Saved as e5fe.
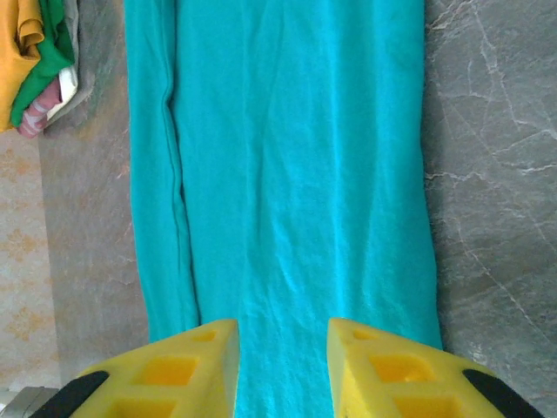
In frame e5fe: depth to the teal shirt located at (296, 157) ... 16 cm.
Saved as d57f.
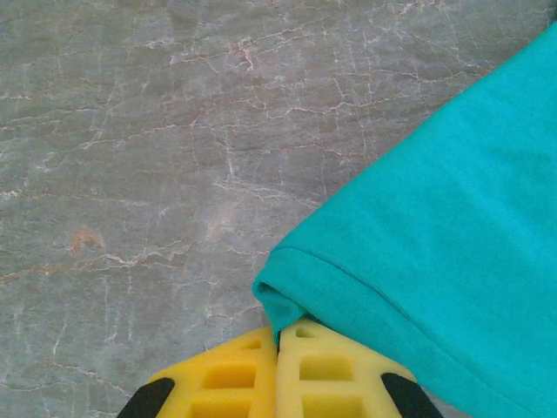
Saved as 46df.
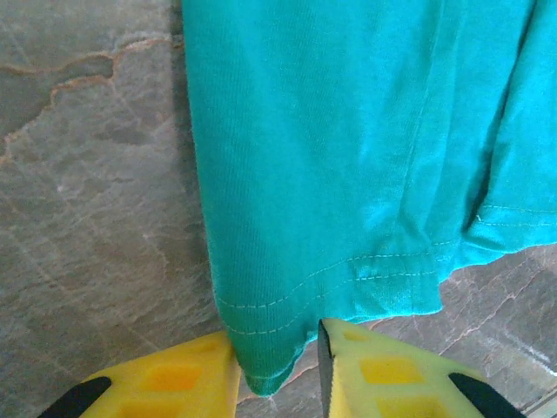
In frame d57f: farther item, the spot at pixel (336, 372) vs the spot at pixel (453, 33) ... The spot at pixel (453, 33).
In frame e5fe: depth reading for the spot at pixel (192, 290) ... 23 cm.
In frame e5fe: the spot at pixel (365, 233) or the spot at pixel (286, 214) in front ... The spot at pixel (365, 233).
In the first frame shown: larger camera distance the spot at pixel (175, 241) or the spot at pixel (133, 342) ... The spot at pixel (133, 342).
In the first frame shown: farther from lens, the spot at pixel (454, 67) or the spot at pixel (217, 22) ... The spot at pixel (217, 22).
